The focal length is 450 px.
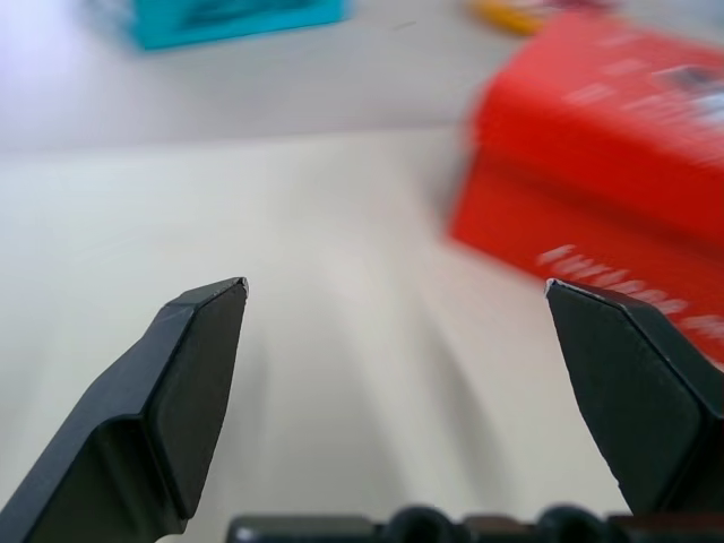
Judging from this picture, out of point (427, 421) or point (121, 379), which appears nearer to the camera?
point (121, 379)

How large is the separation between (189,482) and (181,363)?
19 mm

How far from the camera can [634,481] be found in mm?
72

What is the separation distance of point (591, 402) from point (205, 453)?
2.80 inches

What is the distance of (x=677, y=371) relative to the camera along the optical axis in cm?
6.4

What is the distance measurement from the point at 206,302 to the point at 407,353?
0.343ft

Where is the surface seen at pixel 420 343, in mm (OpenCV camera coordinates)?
(23, 28, 175)

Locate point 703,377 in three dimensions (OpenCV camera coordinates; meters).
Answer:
(0.049, 0.015, 0.063)

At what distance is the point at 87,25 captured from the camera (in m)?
0.348

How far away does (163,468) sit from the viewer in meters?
0.063

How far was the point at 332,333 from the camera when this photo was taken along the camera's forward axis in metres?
0.171

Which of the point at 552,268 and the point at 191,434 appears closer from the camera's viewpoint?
the point at 191,434

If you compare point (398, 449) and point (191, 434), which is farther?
point (398, 449)

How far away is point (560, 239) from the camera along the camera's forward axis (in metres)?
0.191

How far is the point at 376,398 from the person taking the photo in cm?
15.6

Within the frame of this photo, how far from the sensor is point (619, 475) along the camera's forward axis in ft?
0.244

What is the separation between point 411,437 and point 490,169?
4.47 inches

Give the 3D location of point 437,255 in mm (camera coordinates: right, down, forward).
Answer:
(35, -7, 211)

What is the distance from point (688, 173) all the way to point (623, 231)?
31mm

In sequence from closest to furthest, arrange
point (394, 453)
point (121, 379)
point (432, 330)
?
point (121, 379), point (394, 453), point (432, 330)

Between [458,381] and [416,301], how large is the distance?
40 mm

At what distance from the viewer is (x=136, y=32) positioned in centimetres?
33.1

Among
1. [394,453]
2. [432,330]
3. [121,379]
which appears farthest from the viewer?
[432,330]
